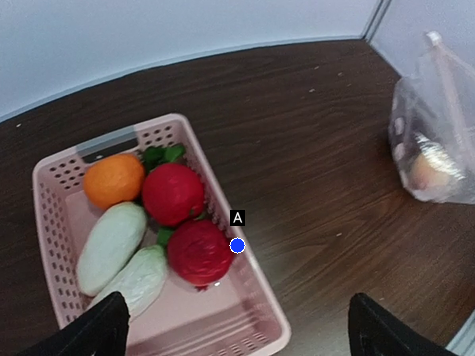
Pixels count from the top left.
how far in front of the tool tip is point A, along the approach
The remaining forward travel before the fingers are even with point A is 154 mm.
